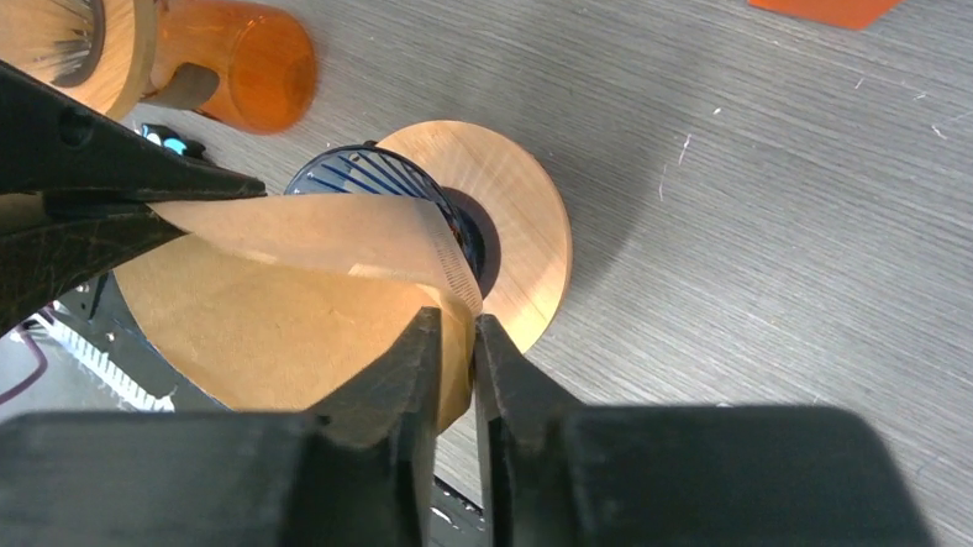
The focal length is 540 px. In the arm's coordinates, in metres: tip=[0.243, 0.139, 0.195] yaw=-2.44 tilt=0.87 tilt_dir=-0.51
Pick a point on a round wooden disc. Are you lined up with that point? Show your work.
Round wooden disc: pixel (478, 164)
Going straight down, the gripper lands at: (538, 284)
Offset right in the picture ≈ -0.027 m
Offset up in the picture ≈ 0.052 m
Picture right, in the arm's axes = (cos(yaw), sin(yaw)) = (cos(-2.44), sin(-2.44)) = (-0.764, -0.645)
Picture up, in the arm's axes = (-sin(yaw), cos(yaw)) = (0.645, -0.764)
Move = offset right × picture right + offset up × picture up = -0.027 × (-0.764, -0.645) + 0.052 × (0.645, -0.764) = (0.054, -0.022) m
Target = tip + move = (0.243, 0.139) + (0.054, -0.022) = (0.297, 0.117) m
Length of the move = √(0.054² + (-0.022)²) = 0.058 m
Lined up (within 0.02 m)? 0.058 ≥ 0.02, so no
